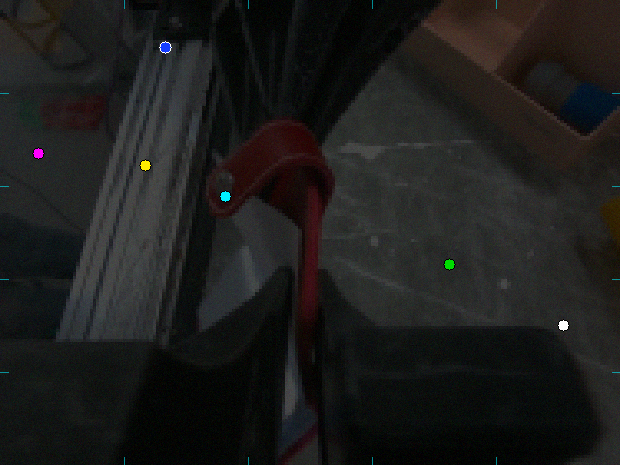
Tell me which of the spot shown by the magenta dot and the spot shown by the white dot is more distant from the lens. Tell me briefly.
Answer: The spot shown by the magenta dot.
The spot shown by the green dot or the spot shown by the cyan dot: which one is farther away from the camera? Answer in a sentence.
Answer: I'd go with the spot shown by the green dot.
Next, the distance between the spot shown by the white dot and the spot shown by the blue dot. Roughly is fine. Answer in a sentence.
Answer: It comes to 452 millimetres.
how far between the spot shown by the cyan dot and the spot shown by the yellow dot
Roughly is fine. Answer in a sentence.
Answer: That's roughly 278 millimetres.
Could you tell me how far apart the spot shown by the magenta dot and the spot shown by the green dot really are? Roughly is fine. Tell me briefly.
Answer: Looks like 1723 millimetres.
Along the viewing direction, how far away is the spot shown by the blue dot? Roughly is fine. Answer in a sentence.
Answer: The depth is 415 millimetres.
